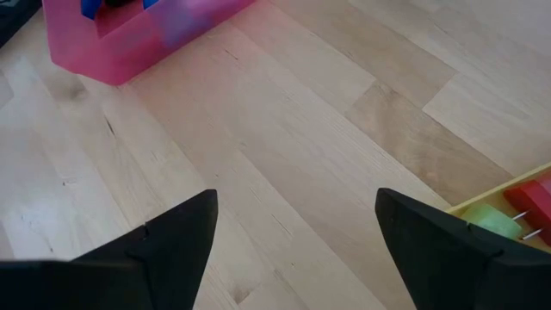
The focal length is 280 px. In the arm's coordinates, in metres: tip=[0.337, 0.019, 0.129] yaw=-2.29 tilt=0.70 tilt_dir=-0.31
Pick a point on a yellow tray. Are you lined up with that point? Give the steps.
Yellow tray: pixel (486, 198)
Going straight down, the gripper lands at: (339, 219)
Error right in the image ≈ 0.112 m
Error up in the image ≈ 0.015 m
Image right, in the arm's axes = (cos(yaw), sin(yaw)) = (cos(-2.29), sin(-2.29)) = (-0.659, -0.752)
Image up, in the arm's axes = (-sin(yaw), cos(yaw)) = (0.752, -0.659)
Move = error right × image right + error up × image up = 0.112 × (-0.659, -0.752) + 0.015 × (0.752, -0.659) = (-0.063, -0.094) m
Target = tip + move = (0.337, 0.019) + (-0.063, -0.094) = (0.274, -0.075) m
Length of the move = √((-0.063)² + (-0.094)²) = 0.113 m
Lined up (within 0.02 m)? 0.113 ≥ 0.02, so no
